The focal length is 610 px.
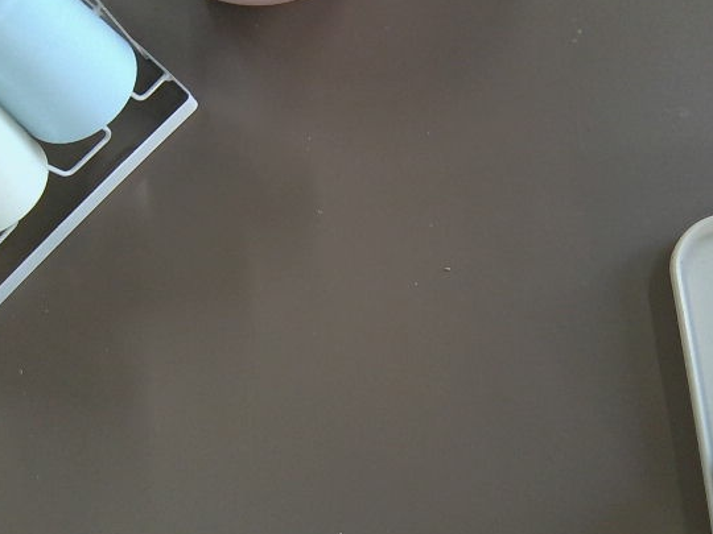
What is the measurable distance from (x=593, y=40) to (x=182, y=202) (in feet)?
0.96

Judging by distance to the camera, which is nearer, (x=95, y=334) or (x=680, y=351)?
(x=680, y=351)

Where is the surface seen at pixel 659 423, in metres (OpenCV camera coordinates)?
(0.177, 0.092, 0.362)

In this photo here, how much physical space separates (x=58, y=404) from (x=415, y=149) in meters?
0.29

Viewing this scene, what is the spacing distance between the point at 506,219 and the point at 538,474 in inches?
6.10

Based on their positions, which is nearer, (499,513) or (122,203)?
(499,513)

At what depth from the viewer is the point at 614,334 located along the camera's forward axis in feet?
1.23

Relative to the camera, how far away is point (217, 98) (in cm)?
42.6

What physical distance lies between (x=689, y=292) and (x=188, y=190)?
0.32m

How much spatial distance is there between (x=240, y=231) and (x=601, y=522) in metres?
0.28

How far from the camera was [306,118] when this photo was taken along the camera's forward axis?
1.367 feet

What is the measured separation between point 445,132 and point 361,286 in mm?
116

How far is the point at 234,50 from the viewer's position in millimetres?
431

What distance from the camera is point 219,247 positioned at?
40.6 cm

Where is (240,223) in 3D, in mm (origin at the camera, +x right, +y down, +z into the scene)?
(-77, -29, 408)

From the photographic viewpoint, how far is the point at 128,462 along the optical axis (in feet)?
1.27

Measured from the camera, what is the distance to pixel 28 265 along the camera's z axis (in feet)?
1.35

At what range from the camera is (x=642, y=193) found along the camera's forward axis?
38.7cm

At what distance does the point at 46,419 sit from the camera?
39.7 cm

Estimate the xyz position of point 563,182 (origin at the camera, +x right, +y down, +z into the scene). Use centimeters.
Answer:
(13.1, -5.4, 39.2)

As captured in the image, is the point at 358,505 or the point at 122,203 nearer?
the point at 358,505
